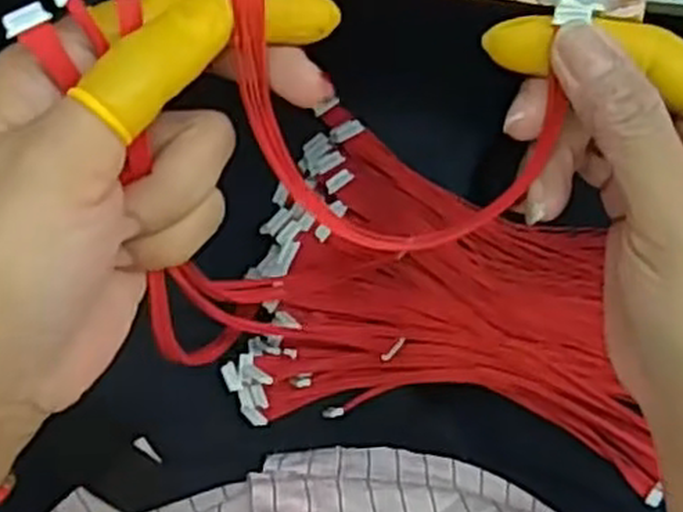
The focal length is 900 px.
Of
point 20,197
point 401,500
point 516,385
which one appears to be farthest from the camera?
point 516,385

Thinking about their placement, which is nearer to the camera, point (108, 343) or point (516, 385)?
point (108, 343)

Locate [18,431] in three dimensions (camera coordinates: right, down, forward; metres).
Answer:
(-0.092, 0.049, 0.264)

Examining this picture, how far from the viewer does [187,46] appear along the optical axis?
23.9cm

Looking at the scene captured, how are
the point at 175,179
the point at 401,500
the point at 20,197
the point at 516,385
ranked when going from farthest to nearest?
the point at 516,385, the point at 401,500, the point at 175,179, the point at 20,197

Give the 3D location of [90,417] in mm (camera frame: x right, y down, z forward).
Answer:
(-102, 65, 377)

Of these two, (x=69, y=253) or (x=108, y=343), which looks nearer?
(x=69, y=253)

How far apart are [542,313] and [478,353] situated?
3.6 centimetres

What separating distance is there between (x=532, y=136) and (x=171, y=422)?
0.657ft

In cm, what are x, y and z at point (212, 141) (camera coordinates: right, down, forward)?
(-3.9, -3.5, 27.1)

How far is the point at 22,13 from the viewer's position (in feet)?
0.761

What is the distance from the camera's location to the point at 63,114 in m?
0.225

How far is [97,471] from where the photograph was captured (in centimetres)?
37.4

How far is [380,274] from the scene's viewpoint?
1.266 ft

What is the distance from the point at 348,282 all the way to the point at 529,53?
0.462 feet

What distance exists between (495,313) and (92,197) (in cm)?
23.1

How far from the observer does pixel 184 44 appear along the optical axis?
0.782 ft

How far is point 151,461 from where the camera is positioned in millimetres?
378

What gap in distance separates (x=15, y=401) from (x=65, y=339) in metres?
0.021

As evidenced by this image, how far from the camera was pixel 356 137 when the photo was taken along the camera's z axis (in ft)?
1.264

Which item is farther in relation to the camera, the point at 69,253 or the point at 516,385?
the point at 516,385

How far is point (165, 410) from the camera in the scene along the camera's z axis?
384 mm

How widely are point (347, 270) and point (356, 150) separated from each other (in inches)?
2.11
